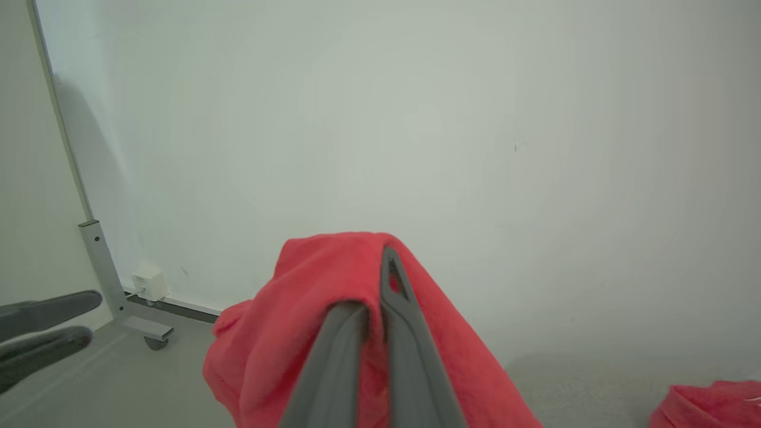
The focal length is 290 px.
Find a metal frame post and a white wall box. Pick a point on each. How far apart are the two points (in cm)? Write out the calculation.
Metal frame post: at (100, 261), depth ≈ 73.9 cm
White wall box: at (148, 284), depth ≈ 88.6 cm
Difference in the image plane ≈ 8.6 cm
Depth difference = 88.6 - 73.9 = 14.7 cm
Total distance = √(difference in the image plane² + depth difference²) = √(8.6² + 14.7²) = 17.0 cm
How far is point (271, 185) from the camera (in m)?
0.683
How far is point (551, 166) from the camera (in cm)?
50.6
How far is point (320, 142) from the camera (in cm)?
61.3
